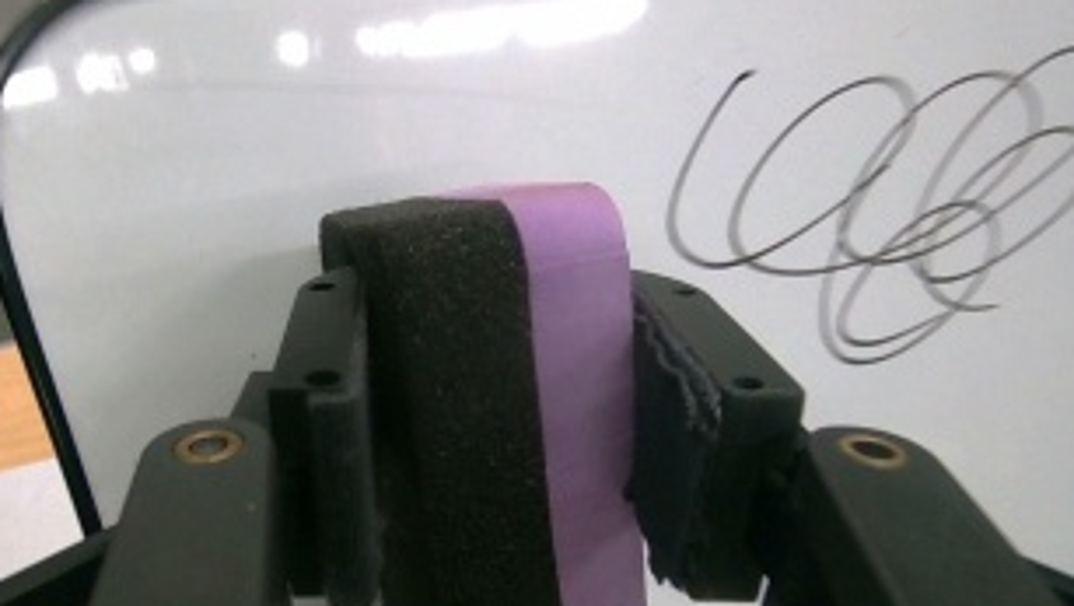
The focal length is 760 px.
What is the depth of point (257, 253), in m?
0.131
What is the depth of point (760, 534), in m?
0.085
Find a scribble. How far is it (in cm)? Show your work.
Position in the image: (956, 215)
Opposite edges: (890, 78), (911, 347)
Apparent span = √((911 − 890)² + (347 − 78)²) = 270 px
Actual span ≈ 6.7 cm
Distance from the camera = focal length × actual span / apparent span = 760 × 6.7 / 270 = 18.9 cm
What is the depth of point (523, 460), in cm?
9.8
